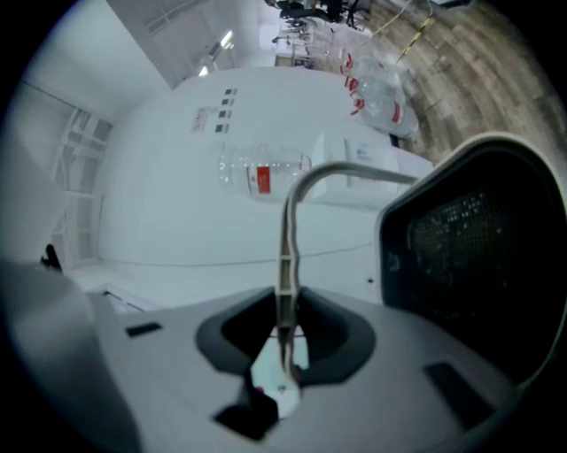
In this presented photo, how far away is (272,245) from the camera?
0.782 meters

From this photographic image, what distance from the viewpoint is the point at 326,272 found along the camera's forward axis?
2.605 feet

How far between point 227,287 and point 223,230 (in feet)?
1.186

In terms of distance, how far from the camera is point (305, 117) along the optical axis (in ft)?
2.621

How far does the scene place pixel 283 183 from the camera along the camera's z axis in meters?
0.635

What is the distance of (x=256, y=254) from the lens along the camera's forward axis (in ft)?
2.544

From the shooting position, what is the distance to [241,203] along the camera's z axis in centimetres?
77.5

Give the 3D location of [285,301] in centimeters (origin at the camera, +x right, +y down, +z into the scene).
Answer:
(0.0, 6.3, 10.0)

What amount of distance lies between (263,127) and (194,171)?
1.792 feet

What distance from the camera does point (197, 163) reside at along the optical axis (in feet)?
2.482

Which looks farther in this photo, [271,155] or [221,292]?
[221,292]

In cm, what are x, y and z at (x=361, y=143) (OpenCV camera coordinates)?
(36.3, -38.1, 52.8)

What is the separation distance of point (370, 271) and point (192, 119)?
1.745m

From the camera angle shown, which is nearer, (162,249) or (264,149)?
(264,149)

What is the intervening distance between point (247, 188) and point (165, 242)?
73.6 cm

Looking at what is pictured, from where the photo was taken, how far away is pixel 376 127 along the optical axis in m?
0.780
